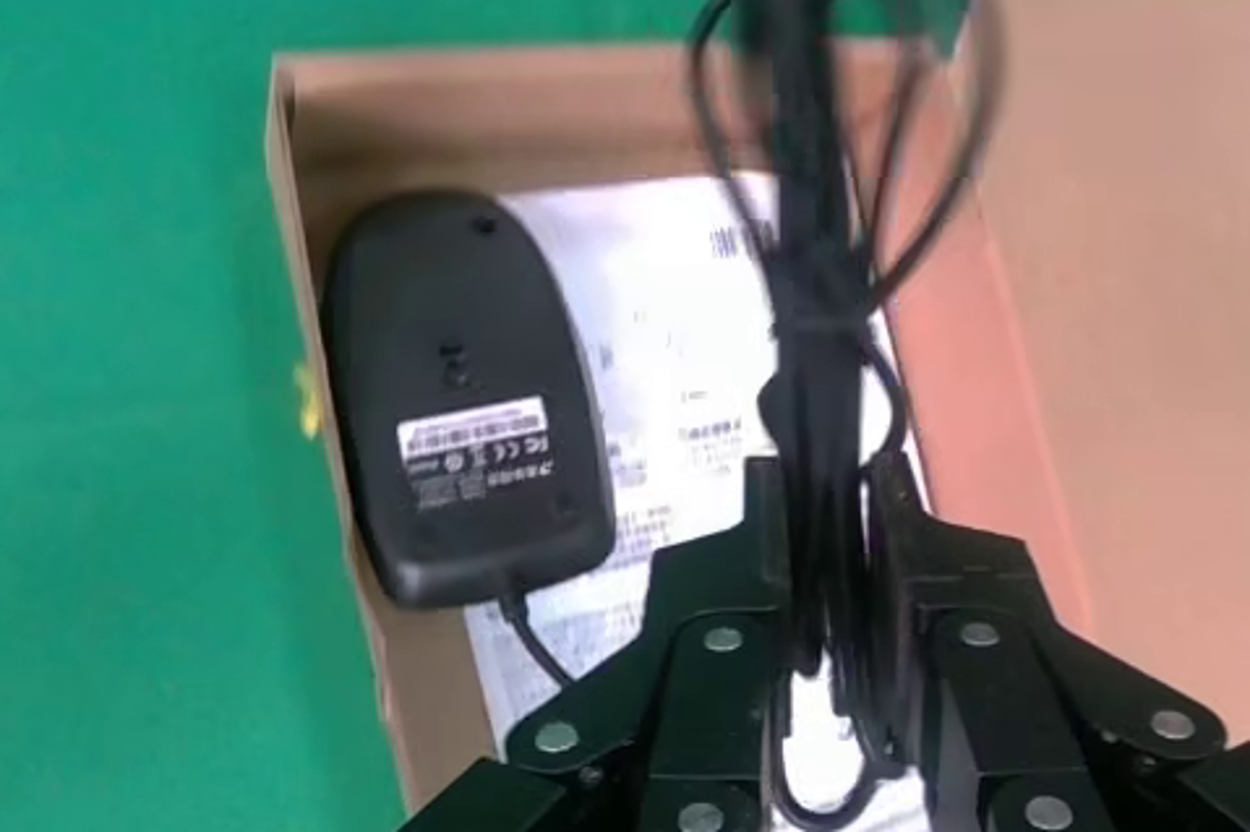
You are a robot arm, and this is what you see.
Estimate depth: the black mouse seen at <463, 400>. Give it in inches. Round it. 10
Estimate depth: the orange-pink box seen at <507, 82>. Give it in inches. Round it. 11
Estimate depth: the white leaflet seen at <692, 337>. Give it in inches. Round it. 13
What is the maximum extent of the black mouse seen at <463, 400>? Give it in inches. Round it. 4
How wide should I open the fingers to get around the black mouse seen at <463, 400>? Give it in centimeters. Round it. 6
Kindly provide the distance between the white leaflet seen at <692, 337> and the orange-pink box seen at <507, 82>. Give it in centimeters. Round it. 9
